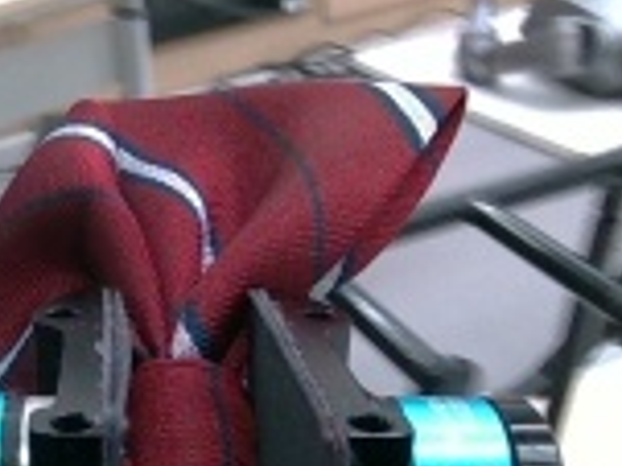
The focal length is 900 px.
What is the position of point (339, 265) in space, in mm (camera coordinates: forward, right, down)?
(124, 3, 5)

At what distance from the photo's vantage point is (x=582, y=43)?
2409mm

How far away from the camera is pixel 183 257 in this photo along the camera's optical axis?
12.2 cm

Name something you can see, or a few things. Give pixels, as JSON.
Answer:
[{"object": "red striped tie", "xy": [195, 245]}]

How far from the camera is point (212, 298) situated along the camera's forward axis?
116mm

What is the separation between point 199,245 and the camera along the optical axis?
12.5 centimetres

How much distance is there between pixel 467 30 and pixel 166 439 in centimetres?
268.4

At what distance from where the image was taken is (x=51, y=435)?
0.073m

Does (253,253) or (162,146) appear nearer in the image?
(253,253)

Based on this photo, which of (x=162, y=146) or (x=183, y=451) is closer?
(x=183, y=451)

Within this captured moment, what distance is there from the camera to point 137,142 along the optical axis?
140 millimetres

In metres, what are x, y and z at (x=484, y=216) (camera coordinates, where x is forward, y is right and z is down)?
(0.214, 0.037, -0.003)

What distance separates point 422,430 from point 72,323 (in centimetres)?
3.9

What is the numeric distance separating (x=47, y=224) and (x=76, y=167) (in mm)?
11

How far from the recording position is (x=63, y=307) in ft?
0.359

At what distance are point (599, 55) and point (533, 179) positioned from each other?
2.284m

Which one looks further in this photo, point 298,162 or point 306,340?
point 298,162

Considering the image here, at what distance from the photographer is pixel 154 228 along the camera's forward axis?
4.96 inches
